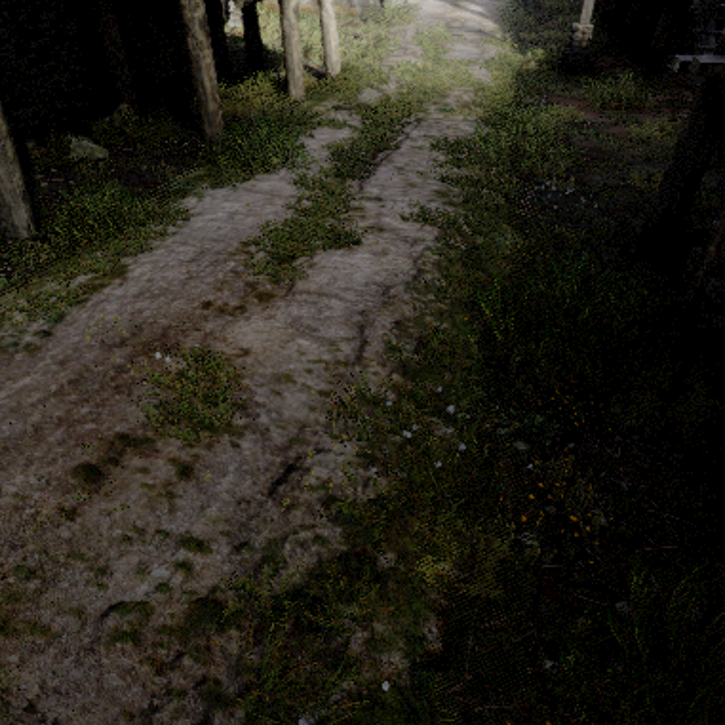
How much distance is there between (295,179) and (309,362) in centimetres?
462

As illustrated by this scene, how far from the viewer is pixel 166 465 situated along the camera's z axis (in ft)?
13.7

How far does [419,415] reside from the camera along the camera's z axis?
4752mm

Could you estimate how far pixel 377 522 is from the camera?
3.86m

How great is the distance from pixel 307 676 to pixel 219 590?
27.2 inches

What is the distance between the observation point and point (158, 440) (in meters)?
4.39

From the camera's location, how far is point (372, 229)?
772cm

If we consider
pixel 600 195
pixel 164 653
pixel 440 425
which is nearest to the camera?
pixel 164 653

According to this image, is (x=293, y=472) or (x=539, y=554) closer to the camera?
(x=539, y=554)

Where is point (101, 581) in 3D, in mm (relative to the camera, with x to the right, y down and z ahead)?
(-1443, 1217, 3404)

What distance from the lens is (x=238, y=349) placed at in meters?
5.39

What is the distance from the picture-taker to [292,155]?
32.9ft

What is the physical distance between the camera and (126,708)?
9.29 ft

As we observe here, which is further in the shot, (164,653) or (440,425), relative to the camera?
(440,425)

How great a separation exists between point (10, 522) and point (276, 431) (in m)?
1.75

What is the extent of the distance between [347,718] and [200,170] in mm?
8639

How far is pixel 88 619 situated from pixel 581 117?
13.9 m

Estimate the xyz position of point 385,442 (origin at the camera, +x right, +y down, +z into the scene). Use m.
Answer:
(0.17, 0.59, 4.49)

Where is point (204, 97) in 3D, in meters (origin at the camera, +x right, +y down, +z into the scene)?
(-2.73, -4.58, 10.74)

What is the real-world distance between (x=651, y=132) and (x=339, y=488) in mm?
11964

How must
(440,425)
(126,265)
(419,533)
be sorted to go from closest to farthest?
(419,533) → (440,425) → (126,265)

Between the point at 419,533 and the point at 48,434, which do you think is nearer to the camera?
the point at 419,533

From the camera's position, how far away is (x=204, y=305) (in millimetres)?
5952
